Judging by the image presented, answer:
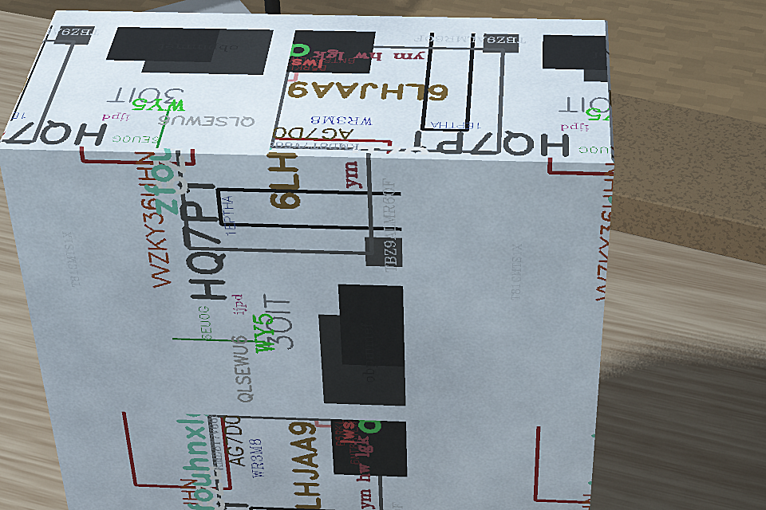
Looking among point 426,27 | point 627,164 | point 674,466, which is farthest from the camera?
point 627,164

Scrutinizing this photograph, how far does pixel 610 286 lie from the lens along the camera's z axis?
727 mm

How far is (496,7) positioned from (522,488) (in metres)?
2.293

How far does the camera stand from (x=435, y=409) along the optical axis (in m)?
0.485

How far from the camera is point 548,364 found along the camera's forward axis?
0.471 metres

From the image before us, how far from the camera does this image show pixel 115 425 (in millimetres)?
498

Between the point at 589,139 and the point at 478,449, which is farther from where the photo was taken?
the point at 478,449

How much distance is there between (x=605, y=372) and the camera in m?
0.686

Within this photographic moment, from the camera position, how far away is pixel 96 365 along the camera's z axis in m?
0.484

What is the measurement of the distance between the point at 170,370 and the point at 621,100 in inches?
14.63

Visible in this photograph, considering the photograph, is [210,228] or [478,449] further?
[478,449]

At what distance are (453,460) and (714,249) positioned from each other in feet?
0.912

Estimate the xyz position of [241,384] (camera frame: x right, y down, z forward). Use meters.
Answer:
(-0.039, 0.036, 0.484)

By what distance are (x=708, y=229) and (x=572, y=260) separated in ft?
0.986

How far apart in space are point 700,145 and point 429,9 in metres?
2.006

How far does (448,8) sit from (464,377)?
7.579 ft

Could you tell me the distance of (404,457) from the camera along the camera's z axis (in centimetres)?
49.7

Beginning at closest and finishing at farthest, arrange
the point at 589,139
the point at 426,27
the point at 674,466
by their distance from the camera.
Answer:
the point at 589,139 → the point at 426,27 → the point at 674,466

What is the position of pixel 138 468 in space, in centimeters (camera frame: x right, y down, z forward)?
(-7.1, 6.2, 50.8)

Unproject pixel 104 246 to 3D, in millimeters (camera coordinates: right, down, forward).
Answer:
(-73, -2, 457)

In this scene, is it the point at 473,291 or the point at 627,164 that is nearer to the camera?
the point at 473,291

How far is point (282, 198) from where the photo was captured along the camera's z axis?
1.451 feet

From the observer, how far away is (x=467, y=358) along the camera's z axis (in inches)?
18.57
